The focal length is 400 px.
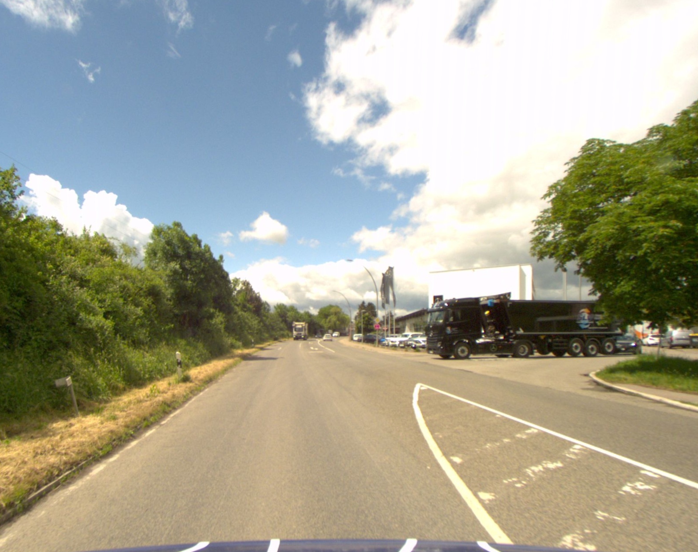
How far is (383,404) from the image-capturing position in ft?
29.5

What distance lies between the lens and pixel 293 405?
8976mm

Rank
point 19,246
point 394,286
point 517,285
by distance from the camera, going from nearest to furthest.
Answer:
1. point 19,246
2. point 394,286
3. point 517,285

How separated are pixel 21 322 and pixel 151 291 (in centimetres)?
1089

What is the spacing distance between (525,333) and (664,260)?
14704mm

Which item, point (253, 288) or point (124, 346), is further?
point (253, 288)

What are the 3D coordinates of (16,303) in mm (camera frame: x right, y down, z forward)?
(-8812, 652, 9303)

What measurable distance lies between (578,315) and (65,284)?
28959 mm

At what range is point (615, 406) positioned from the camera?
1002 centimetres

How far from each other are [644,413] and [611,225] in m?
5.76

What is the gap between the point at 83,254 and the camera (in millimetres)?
16124

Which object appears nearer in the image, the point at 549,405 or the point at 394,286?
the point at 549,405

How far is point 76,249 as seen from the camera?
17487mm

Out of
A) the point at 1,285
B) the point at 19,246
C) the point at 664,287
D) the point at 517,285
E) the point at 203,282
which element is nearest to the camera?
the point at 1,285

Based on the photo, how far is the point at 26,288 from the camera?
9.57 metres

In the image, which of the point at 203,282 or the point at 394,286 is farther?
the point at 394,286

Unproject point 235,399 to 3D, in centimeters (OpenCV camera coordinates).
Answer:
(-297, 317, 973)

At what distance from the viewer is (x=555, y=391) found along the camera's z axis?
12.5 metres

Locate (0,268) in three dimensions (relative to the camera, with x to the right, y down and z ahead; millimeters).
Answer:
(-8851, -280, 8955)

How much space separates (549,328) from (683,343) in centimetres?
2569

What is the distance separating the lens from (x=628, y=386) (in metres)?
13.7

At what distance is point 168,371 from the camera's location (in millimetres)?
14820

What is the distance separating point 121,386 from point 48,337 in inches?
90.4
